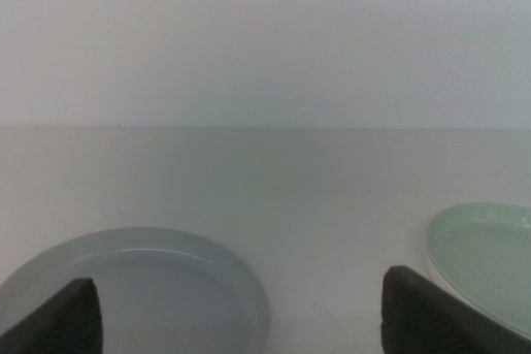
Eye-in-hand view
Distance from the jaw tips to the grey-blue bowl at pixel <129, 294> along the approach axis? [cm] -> 19.0cm.
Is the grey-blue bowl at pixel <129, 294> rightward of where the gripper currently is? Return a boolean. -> False
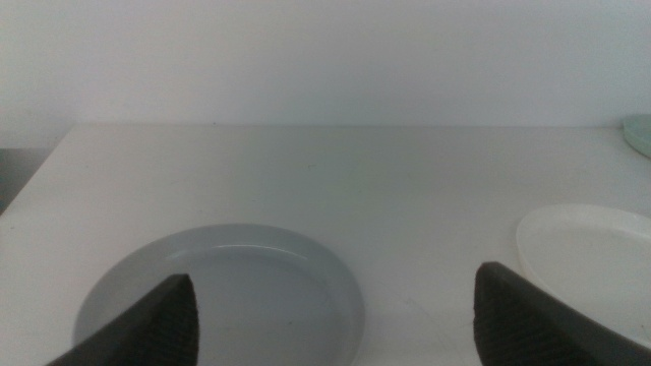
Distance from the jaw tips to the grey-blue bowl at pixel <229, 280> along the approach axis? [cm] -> 20.1cm.
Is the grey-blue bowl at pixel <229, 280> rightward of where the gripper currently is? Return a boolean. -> False
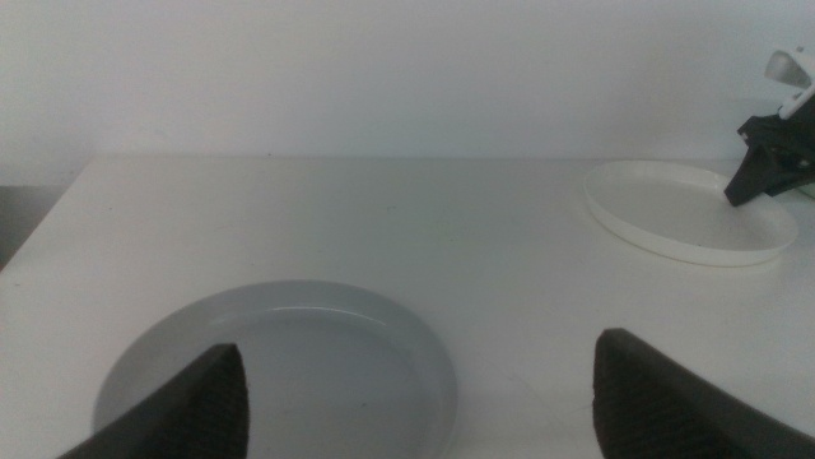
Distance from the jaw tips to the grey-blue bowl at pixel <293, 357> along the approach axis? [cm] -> 19.5cm.
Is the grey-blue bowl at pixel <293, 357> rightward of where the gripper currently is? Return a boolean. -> False
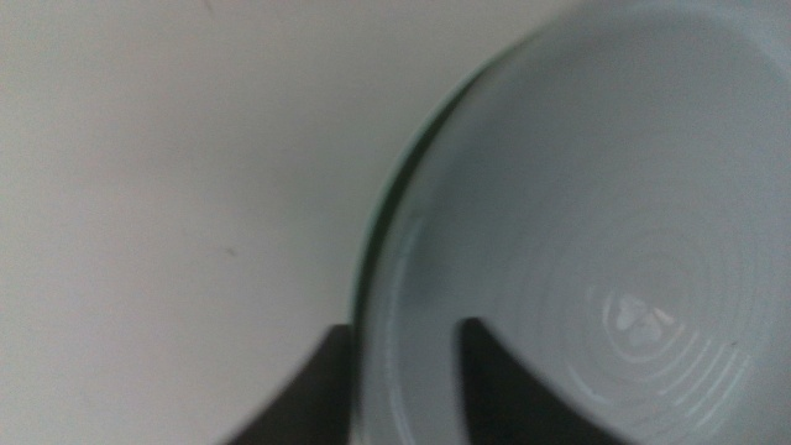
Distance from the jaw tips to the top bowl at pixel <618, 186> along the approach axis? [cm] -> 6.8cm.
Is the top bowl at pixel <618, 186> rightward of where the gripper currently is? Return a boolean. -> True
